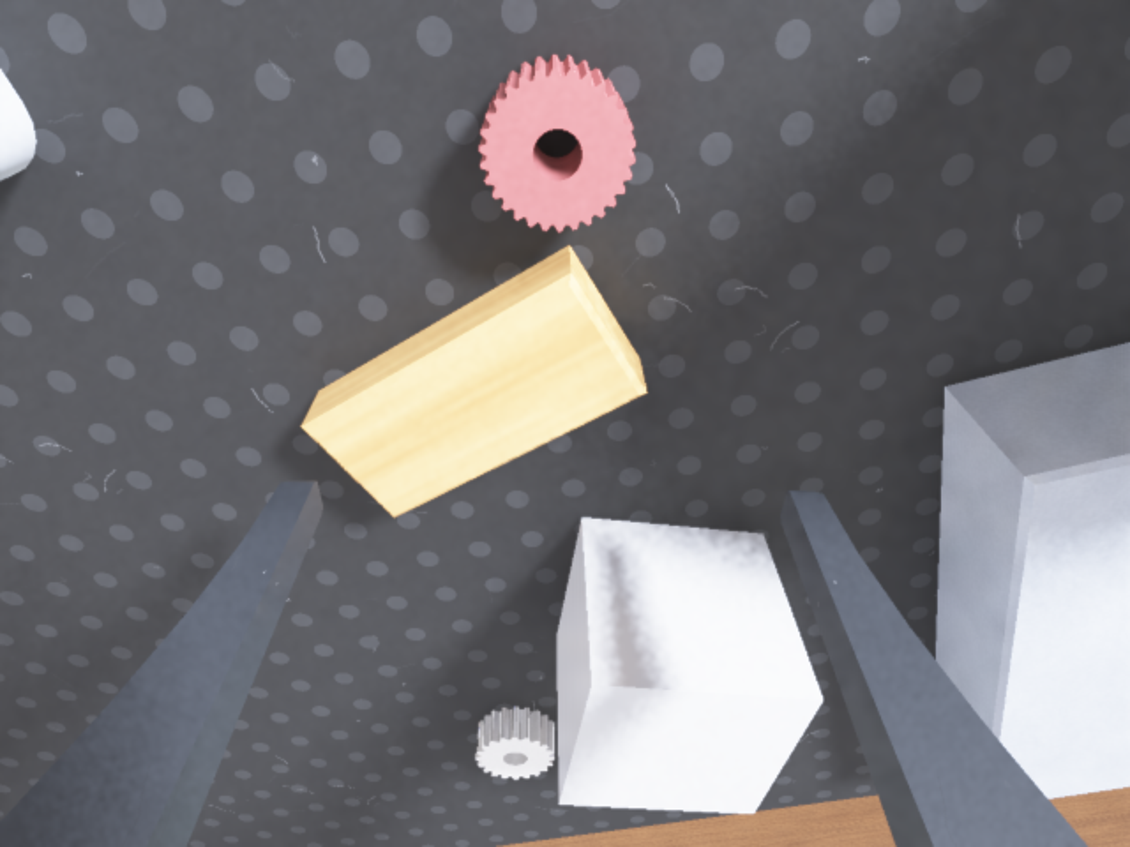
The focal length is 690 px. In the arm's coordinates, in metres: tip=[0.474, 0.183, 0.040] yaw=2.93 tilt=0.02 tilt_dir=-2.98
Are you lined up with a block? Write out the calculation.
Block: at (479, 387)
Where the gripper would land: (552, 421)
Gap right in the picture ≈ -0.014 m
Gap up in the picture ≈ 0.008 m
Picture right, in the arm's axes = (cos(yaw), sin(yaw)) = (cos(2.93), sin(2.93)) = (-0.978, 0.210)
Picture up, in the arm's axes = (-sin(yaw), cos(yaw)) = (-0.210, -0.978)
Move = gap right × picture right + gap up × picture up = -0.014 × (-0.978, 0.210) + 0.008 × (-0.210, -0.978) = (0.012, -0.011) m
New position = tip + move = (0.474, 0.183) + (0.012, -0.011) = (0.486, 0.172) m
Length of the move = √(0.012² + (-0.011)²) = 0.016 m
Lined up (within 0.02 m)? 0.016 < 0.02, so yes
